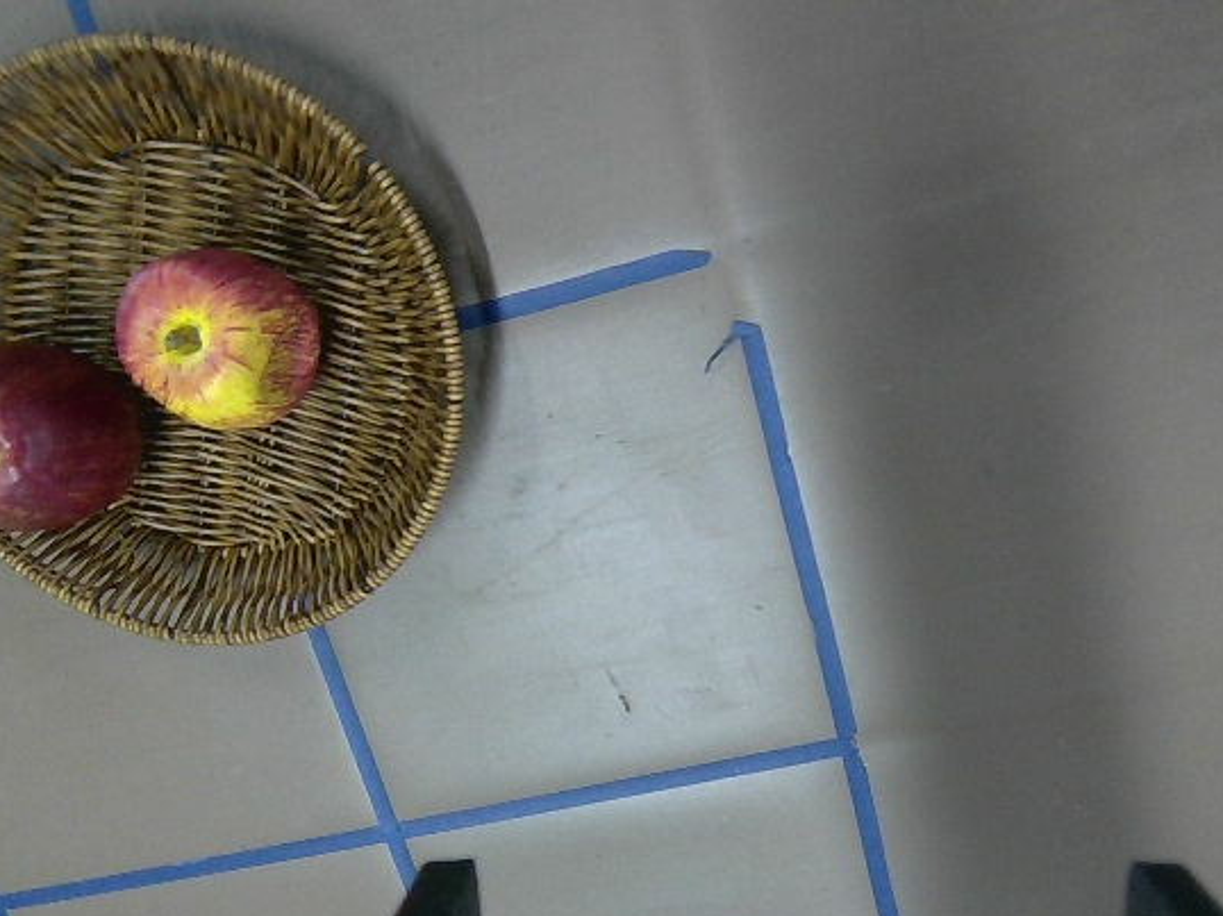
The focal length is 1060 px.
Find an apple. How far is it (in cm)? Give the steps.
Position in the image: (219, 339)
Edges: (218, 248), (218, 428)
Span in the image = 428 - 248 = 180 px
True span ≈ 6.9 cm
Depth = focal length · true span / span in the image = 1060 · 6.9 / 180 = 40.6 cm
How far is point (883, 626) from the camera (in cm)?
49.7
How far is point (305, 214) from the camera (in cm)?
45.1
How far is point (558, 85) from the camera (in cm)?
43.0
